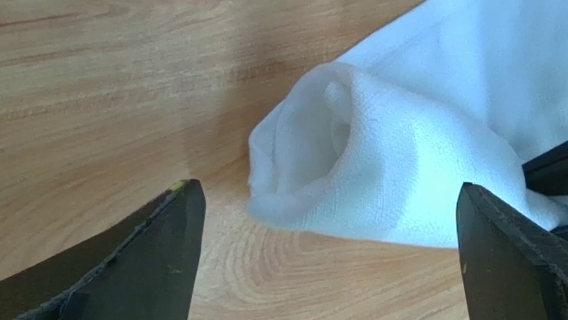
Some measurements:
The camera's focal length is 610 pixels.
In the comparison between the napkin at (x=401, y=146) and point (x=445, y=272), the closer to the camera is the napkin at (x=401, y=146).
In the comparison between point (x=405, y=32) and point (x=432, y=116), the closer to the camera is point (x=432, y=116).
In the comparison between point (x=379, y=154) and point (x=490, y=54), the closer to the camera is point (x=379, y=154).
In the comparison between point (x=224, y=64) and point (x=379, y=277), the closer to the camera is point (x=224, y=64).
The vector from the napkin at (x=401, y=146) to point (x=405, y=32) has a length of 6.8 centimetres.
